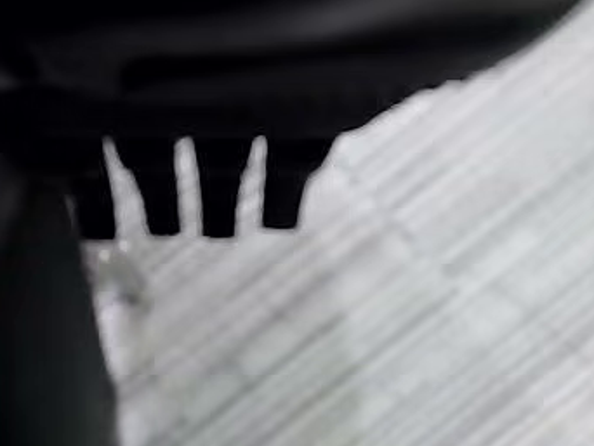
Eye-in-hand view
Distance (the surface at (455, 304), the surface at (235, 311)): 0.255m
range to the surface at (235, 311): 0.594m
distance the surface at (481, 190) to the surface at (263, 120): 0.631m
